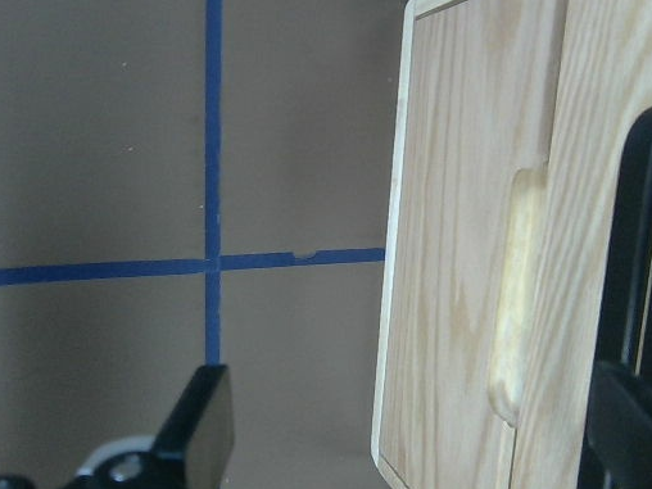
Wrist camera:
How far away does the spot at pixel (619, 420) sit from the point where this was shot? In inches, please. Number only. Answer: 5
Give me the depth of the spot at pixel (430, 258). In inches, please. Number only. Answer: 14
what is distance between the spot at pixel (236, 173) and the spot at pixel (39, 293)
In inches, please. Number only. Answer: 5
